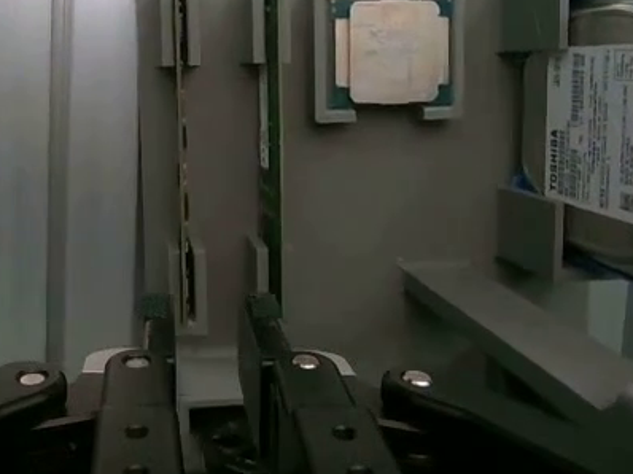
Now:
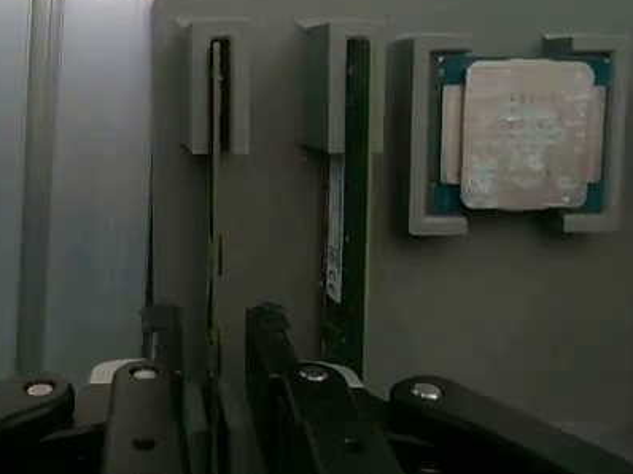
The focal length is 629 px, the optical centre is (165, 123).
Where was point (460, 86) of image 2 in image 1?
[346, 19]
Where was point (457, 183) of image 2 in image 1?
[347, 86]
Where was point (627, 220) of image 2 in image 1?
[475, 113]
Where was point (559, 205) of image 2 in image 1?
[418, 100]
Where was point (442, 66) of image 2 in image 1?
[334, 5]
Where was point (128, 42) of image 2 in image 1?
out of view
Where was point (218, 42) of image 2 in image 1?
out of view
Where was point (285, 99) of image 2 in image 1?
[229, 33]
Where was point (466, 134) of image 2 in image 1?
[351, 51]
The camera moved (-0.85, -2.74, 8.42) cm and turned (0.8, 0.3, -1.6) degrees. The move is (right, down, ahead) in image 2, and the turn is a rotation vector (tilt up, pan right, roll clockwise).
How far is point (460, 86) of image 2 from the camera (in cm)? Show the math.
Match in image 1: (346, 19)
Lens distortion: small
Without the rotation = (346, 19) rotated by (-0.8, -0.3, 1.6) degrees = (345, 33)
Shift in x = 345 - 460 = -115 px
Pixels from centre = 345 - 165 = 180 px
Depth = (focal length · move right - pixels from centre · move ahead) / shift = (629 · (-0.85) - 180 · 8.42) / (-115) = (-534.65 - 1515.6) / (-115) = -2050.25 / (-115) = 17.8 cm
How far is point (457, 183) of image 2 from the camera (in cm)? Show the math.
Match in image 1: (347, 86)
Lens distortion: small
Without the rotation = (347, 86) rotated by (-0.8, -0.3, 1.6) degrees = (344, 100)
Shift in x = 344 - 457 = -113 px
Pixels from centre = 344 - 165 = 179 px
Depth = (focal length · move right - pixels from centre · move ahead) / shift = (629 · (-0.85) - 179 · 8.42) / (-113) = (-534.65 - 1507.18) / (-113) = -2041.83 / (-113) = 18.1 cm
